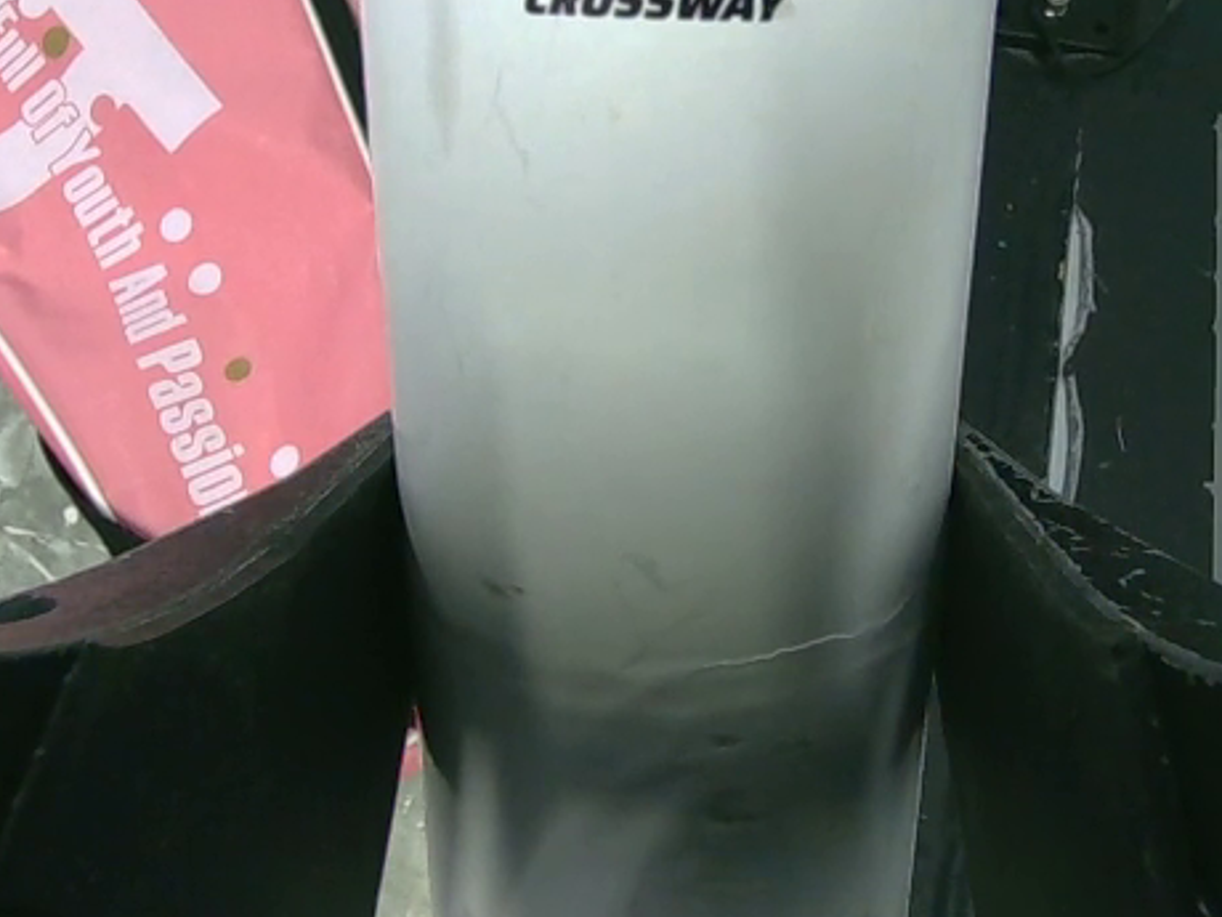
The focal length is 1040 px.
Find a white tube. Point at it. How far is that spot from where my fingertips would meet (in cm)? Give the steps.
Where the fingertips would meet: pixel (690, 433), depth ≈ 14.9 cm
White tube: pixel (678, 237), depth ≈ 8.4 cm
Forward = object depth − fingertip depth = 8.4 − 14.9 = -6.5 cm
Right of the fingertips ≈ 0.2 cm
Down from the fingertips ≈ -2.3 cm
Total distance = √(forward² + right² + down²) = √((-6.5)² + 0.2² + (-2.3)²) = 6.9 cm
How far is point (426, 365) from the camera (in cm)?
9.5
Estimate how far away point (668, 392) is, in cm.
8.8
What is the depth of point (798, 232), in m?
0.086
